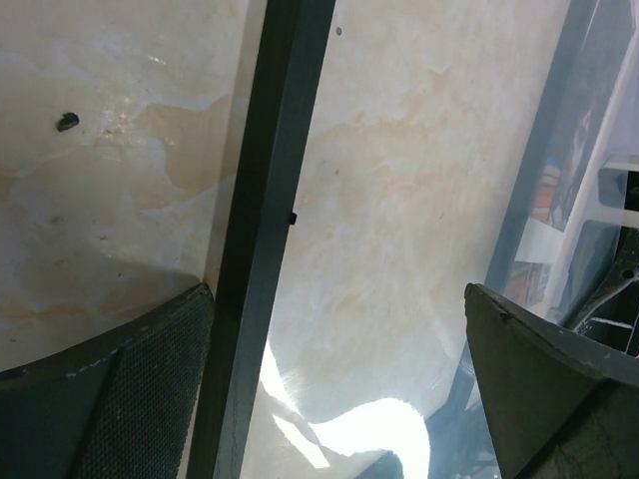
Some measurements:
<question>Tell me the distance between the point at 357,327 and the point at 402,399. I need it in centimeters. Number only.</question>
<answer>12.6</answer>
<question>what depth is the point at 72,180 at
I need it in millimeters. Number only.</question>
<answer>111</answer>
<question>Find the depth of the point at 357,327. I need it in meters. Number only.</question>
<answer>0.245</answer>
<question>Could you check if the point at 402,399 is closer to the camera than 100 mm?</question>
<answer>No.</answer>
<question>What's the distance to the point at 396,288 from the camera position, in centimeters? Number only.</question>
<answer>26.7</answer>
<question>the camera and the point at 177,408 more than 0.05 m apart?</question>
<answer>Yes.</answer>
